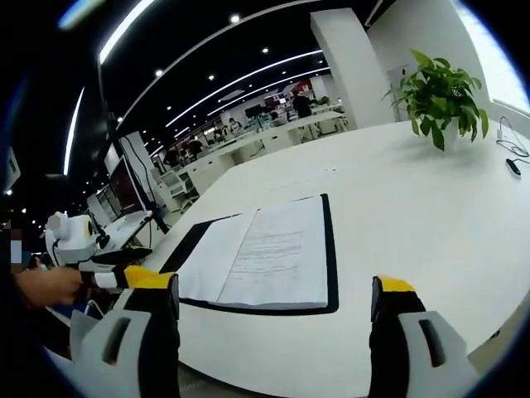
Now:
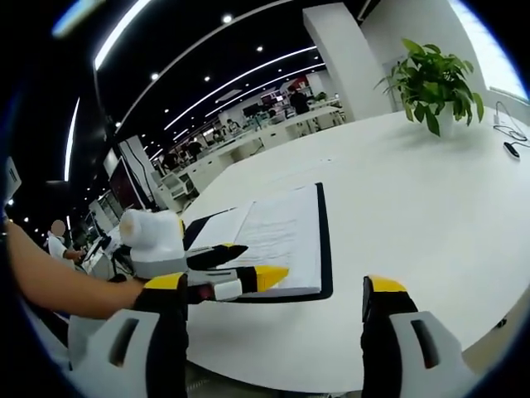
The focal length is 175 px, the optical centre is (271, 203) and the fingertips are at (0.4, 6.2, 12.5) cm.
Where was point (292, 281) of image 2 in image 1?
[299, 296]
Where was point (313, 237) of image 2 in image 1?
[319, 250]
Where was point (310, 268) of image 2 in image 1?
[317, 282]
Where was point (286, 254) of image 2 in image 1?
[292, 267]
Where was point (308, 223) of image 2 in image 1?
[314, 236]
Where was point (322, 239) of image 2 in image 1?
[328, 252]
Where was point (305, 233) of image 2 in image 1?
[312, 246]
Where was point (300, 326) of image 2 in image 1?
[306, 337]
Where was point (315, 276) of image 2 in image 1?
[322, 291]
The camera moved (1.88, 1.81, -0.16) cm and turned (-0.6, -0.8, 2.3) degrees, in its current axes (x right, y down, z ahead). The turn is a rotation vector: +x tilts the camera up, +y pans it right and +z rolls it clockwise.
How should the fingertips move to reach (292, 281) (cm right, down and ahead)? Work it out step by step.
Same point in image 1: (299, 296)
Lens distortion: too large to triangulate
Depth ~ 22.4 cm
Right of the camera ~ 2.9 cm
Down from the camera ~ 10.8 cm
Offset = (right, down, depth) - fingertips = (2.9, 10.8, 22.4) - (0.4, 6.2, 12.5) = (2.5, 4.6, 9.9) cm
If I closed now, would that point be between the fingertips? no
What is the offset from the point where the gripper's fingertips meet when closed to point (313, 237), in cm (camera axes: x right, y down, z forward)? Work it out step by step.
Same point in image 1: (319, 250)
Lens distortion: too large to triangulate
Depth ~ 28.5 cm
Right of the camera ~ 7.0 cm
Down from the camera ~ 5.7 cm
Offset = (right, down, depth) - fingertips = (7.0, 5.7, 28.5) - (0.4, 6.2, 12.5) = (6.6, -0.5, 16.0) cm
If I closed now, would that point be between the fingertips? no
